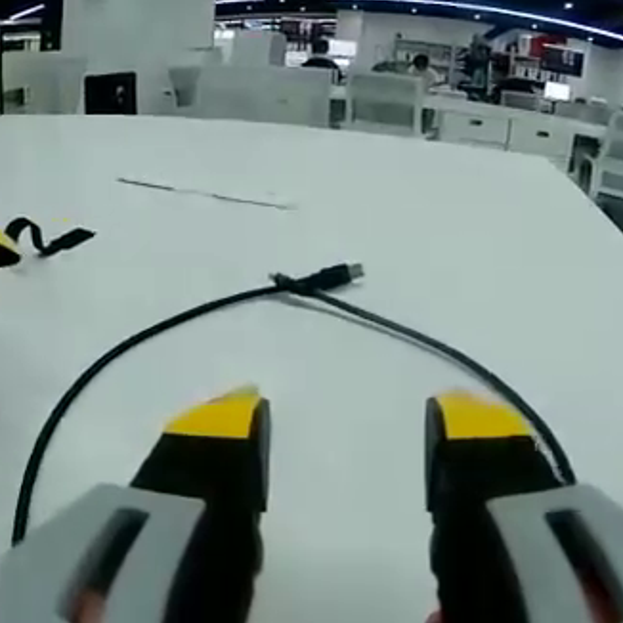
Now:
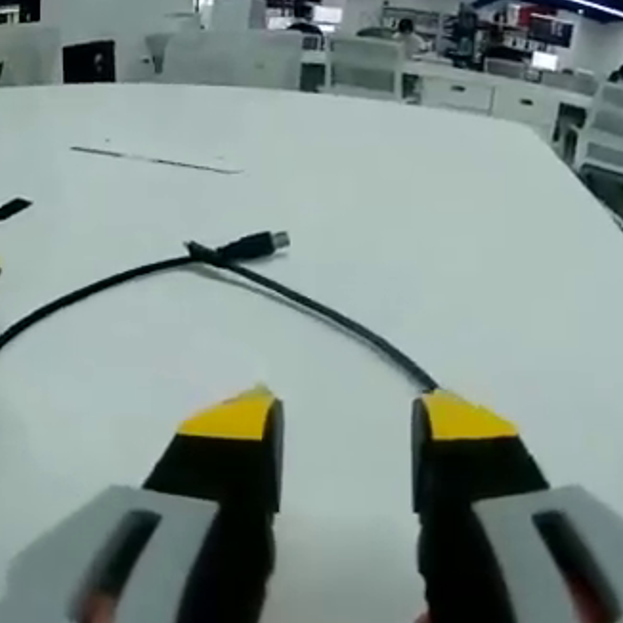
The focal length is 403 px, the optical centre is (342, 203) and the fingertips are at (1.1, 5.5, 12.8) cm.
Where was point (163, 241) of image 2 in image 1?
[236, 274]
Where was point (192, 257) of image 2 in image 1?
[278, 287]
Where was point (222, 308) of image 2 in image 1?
[313, 333]
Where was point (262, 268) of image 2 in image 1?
[344, 296]
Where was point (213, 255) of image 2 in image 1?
[297, 285]
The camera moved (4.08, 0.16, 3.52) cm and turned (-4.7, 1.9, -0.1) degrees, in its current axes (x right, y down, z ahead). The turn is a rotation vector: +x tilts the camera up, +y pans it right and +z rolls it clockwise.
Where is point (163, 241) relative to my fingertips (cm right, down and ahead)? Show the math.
In image 1: (236, 274)
Lens distortion: too large to triangulate
Depth by eye ≈ 29.7 cm
Right of the camera ≈ -14.3 cm
Down from the camera ≈ 3.0 cm
Offset = (right, down, depth) - fingertips = (-14.3, 3.0, 29.7) - (1.1, 5.5, 12.8) = (-15.4, -2.5, 16.9) cm
Is that point where the fingertips would close? no
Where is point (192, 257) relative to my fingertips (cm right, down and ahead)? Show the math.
In image 1: (278, 287)
Lens distortion: too large to triangulate
Depth by eye ≈ 26.6 cm
Right of the camera ≈ -10.5 cm
Down from the camera ≈ 3.7 cm
Offset = (right, down, depth) - fingertips = (-10.5, 3.7, 26.6) - (1.1, 5.5, 12.8) = (-11.6, -1.8, 13.8) cm
Is that point where the fingertips would close? no
